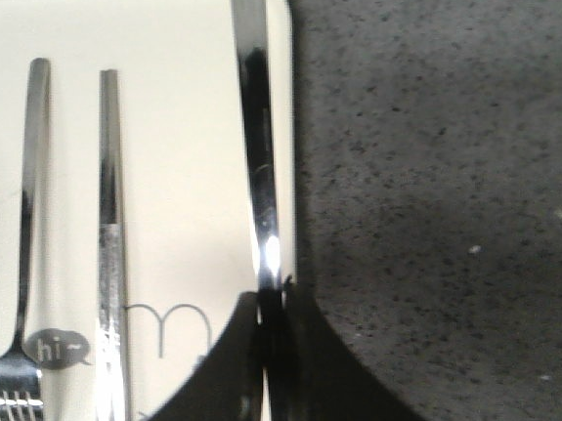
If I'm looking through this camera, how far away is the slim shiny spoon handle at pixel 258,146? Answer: 109 mm.
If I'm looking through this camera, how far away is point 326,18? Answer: 223 mm.
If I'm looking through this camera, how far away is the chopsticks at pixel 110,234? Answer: 224 mm.
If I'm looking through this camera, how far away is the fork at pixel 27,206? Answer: 230 mm.
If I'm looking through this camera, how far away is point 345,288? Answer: 212 mm.
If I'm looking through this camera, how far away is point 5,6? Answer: 240 mm.
